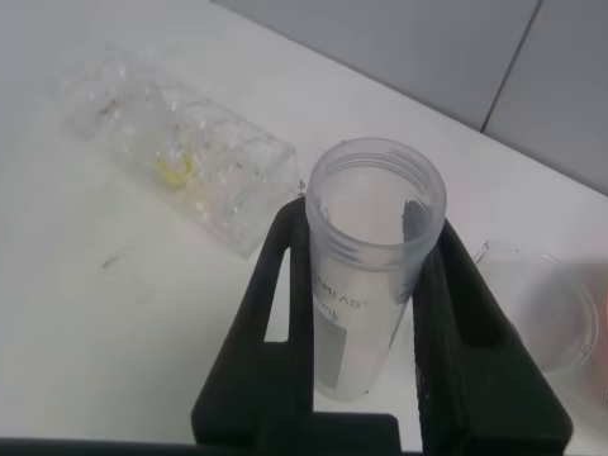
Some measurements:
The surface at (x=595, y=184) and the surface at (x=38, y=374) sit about 53 cm from each other.
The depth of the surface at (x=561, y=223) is 37 cm.
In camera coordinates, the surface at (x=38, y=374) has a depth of 34 cm.
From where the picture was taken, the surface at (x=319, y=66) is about 50 cm away.
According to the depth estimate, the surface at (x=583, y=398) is 30 cm from the camera.
